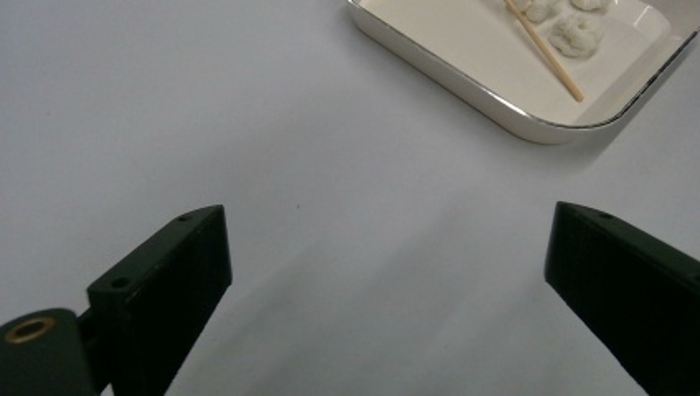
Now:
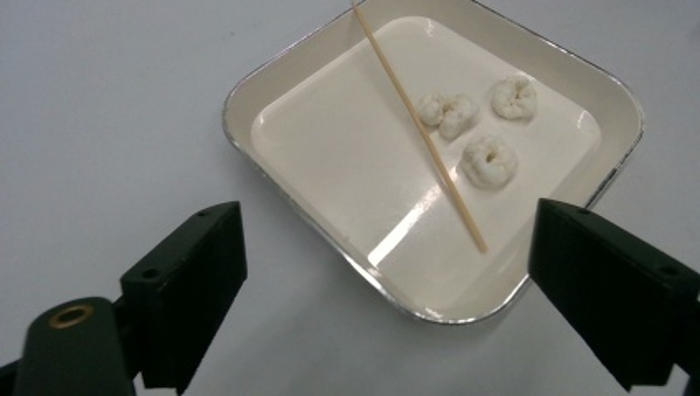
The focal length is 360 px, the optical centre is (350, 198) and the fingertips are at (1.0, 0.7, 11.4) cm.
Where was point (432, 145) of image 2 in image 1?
[522, 25]
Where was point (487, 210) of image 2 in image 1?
[578, 72]
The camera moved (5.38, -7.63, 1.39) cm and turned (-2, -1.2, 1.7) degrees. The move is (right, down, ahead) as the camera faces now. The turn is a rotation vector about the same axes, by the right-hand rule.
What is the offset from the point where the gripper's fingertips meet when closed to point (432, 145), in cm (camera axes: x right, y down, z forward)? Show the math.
Same point in image 1: (522, 25)
Lens distortion: small
Without the rotation = (522, 25) rotated by (2, 1.2, -1.7) degrees = (529, 2)
Parallax in y = 2 − 145 = -143 px
Pixels from centre = 2 − 198 = -196 px
Depth = (focal length × move down − pixels from centre × move ahead) / parallax = (360 × (-7.63) − (-196) × 1.39) / (-143) = (-2746.8 − (-272.44)) / (-143) = -2474.36 / (-143) = 17.3 cm
Right of the camera = (x − centre x) × depth / focal length = (432 − 350) × 17.3 / 360 = 3.9 cm
Down from the camera = (y − centre y) × depth / focal length = (145 − 198) × 17.3 / 360 = -2.5 cm
From the fingertips = (right, down, depth) − fingertips = (3.9, -2.5, 17.3) − (1.0, 0.7, 11.4) = (2.9, -3.2, 5.9) cm
Between the fingers? no
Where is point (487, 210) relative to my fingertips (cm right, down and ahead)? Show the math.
Same point in image 1: (578, 72)
Lens distortion: small
Without the rotation = (578, 72) rotated by (2, 1.2, -1.7) degrees = (588, 49)
Parallax in y = 49 − 210 = -161 px
Pixels from centre = 49 − 198 = -149 px
Depth = (focal length × move down − pixels from centre × move ahead) / parallax = (360 × (-7.63) − (-149) × 1.39) / (-161) = (-2746.8 − (-207.11)) / (-161) = -2539.69 / (-161) = 15.8 cm
Right of the camera = (x − centre x) × depth / focal length = (487 − 350) × 15.8 / 360 = 6.0 cm
Down from the camera = (y − centre y) × depth / focal length = (210 − 198) × 15.8 / 360 = 0.5 cm
From the fingertips = (right, down, depth) − fingertips = (6.0, 0.5, 15.8) − (1.0, 0.7, 11.4) = (5.0, -0.2, 4.4) cm
Between the fingers? no
